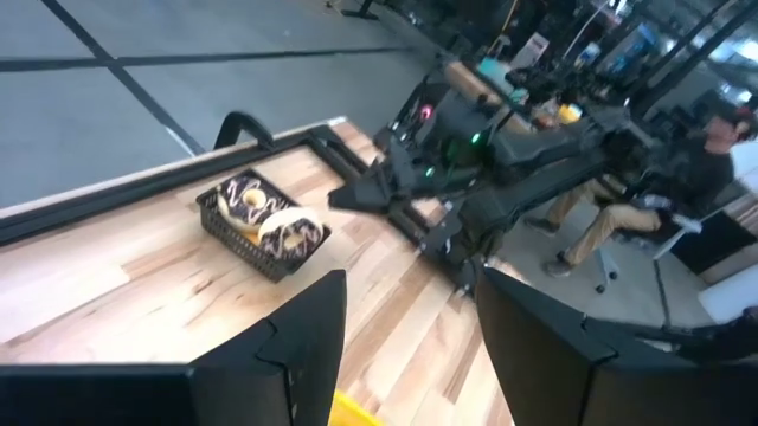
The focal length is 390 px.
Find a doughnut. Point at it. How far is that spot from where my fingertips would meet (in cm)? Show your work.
Where the fingertips would meet: pixel (417, 283), depth ≈ 11.0 cm
Doughnut: pixel (290, 232), depth ≈ 50.0 cm
Forward = object depth - fingertip depth = 50.0 - 11.0 = 39.0 cm
Right of the fingertips ≈ -12.8 cm
Down from the fingertips ≈ 0.2 cm
Distance = sqrt(forward^2 + right^2 + down^2) = sqrt(39.0^2 + (-12.8)^2 + 0.2^2) = 41.0 cm
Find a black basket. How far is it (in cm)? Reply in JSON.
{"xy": [275, 268], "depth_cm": 50.4}
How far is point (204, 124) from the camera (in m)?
2.012
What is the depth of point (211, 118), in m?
2.071
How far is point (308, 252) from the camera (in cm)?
52.5
